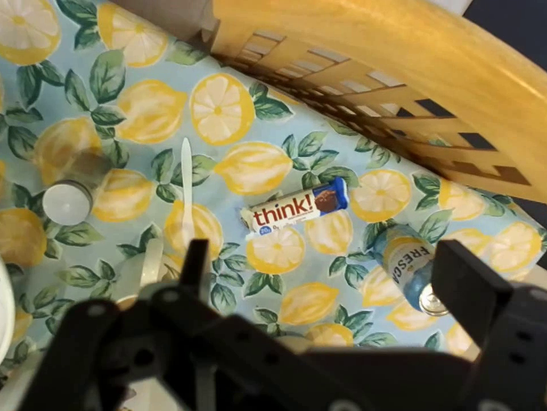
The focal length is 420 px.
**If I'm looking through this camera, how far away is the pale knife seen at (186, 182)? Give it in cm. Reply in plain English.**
About 49.3 cm.

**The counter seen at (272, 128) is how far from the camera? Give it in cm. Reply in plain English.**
Looks like 48.9 cm.

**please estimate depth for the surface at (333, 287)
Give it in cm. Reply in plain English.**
It's roughly 58.8 cm from the lens.

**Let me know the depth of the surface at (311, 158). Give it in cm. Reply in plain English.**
51.2 cm or so.

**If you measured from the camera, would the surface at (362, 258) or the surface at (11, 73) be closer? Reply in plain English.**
The surface at (11, 73) is nearer.

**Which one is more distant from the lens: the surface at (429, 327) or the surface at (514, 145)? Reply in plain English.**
My answer is the surface at (429, 327).

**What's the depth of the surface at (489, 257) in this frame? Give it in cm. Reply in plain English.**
That's 61.6 cm.

